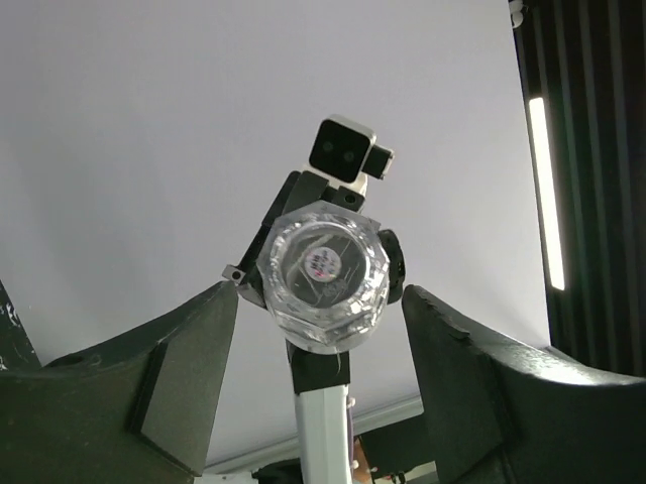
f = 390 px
**Question:** Is it the case that point [296, 381] is closer to the camera than point [56, 67]? True or false?
**Answer:** true

**Question:** How far off is point [296, 381] from point [56, 67]?
**Answer:** 0.609 meters

**Question:** Hey, which is nearer the camera, point [176, 385] or point [27, 143]?
**Answer:** point [176, 385]

